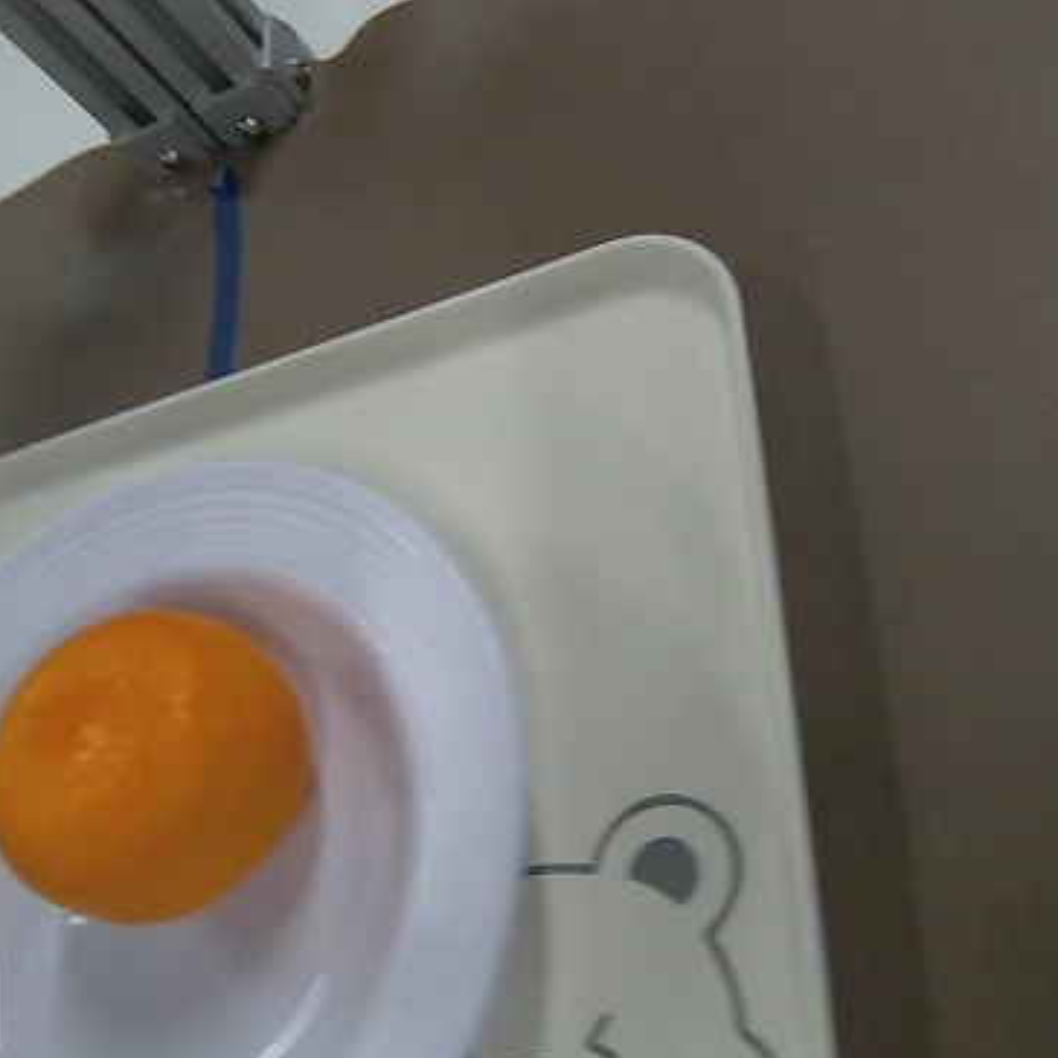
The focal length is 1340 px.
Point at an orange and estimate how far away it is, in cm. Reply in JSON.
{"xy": [146, 771], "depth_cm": 31.2}
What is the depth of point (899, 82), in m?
0.367
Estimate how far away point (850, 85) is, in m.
0.373
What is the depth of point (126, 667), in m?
0.325
